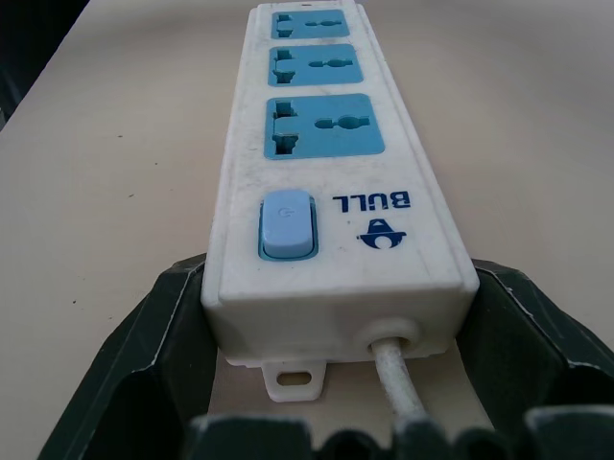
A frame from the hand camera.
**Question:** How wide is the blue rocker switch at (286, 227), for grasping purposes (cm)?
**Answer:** 1.1

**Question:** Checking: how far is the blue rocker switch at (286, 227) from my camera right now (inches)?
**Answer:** 3.1

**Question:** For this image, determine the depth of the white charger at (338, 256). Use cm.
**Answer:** 7.7

